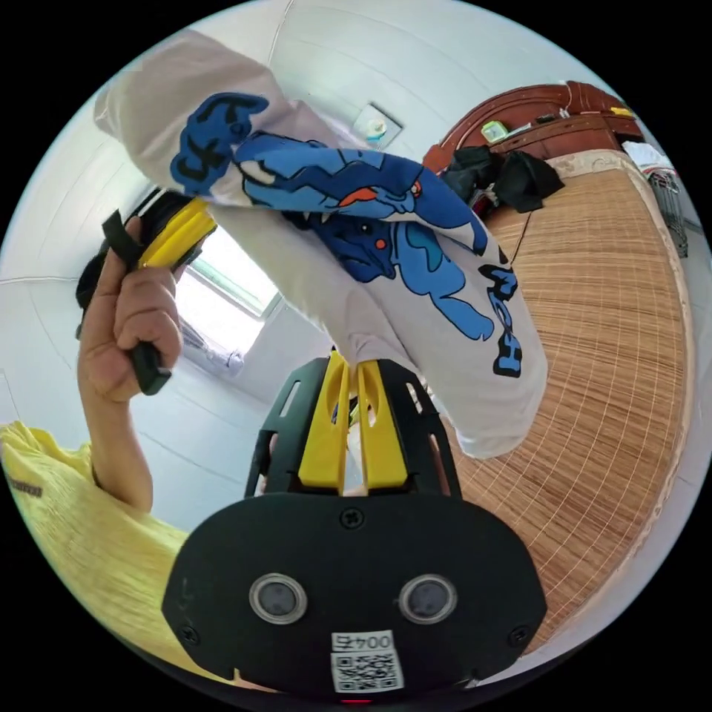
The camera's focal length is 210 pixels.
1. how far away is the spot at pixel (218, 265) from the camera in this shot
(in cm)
Around 155.5 cm.
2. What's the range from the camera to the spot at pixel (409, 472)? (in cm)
Around 6.1 cm.
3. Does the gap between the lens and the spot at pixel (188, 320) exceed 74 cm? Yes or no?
Yes.
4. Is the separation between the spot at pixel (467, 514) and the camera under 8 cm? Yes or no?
Yes.
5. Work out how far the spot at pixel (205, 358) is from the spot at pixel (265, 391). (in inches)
Around 26.7 in.
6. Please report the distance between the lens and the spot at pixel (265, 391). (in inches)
Around 76.3 in.
